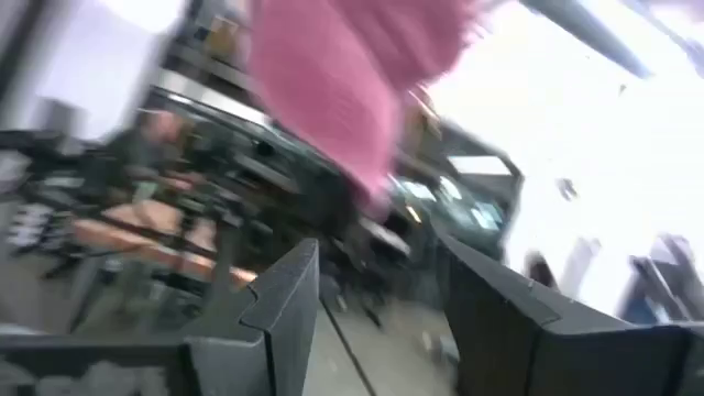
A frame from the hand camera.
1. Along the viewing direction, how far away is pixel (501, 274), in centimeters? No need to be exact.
8 cm
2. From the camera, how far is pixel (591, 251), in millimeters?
3736 mm
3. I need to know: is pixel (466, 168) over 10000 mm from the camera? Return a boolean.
false
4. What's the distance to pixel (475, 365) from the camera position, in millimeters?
81 mm
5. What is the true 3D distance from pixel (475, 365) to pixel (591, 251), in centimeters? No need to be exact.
448 cm
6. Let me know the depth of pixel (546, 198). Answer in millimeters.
3947 mm
